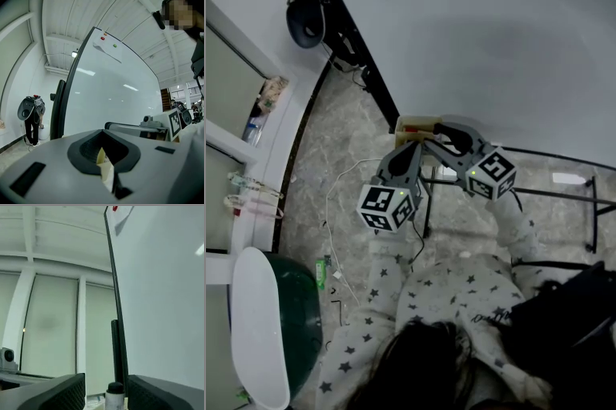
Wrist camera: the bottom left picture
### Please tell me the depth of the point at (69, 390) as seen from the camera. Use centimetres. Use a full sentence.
Measured from the camera, the point at (69, 390) is 7.8 cm away.

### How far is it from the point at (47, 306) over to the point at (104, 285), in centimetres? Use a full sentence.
The vector from the point at (47, 306) to the point at (104, 285) has a length of 111.7 cm.

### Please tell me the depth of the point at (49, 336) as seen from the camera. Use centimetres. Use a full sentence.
Along the camera's viewing axis, the point at (49, 336) is 158.9 cm out.

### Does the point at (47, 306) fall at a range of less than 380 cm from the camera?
yes

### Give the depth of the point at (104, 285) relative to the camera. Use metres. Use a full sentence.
The camera is separated from the point at (104, 285) by 2.255 m.

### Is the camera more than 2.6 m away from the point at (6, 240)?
no

